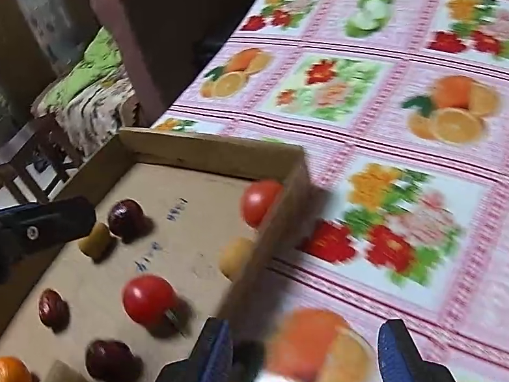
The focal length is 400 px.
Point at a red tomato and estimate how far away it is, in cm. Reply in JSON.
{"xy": [260, 196], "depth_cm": 25.5}
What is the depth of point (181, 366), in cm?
9.4
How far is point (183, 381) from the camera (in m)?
0.087
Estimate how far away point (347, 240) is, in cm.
25.2
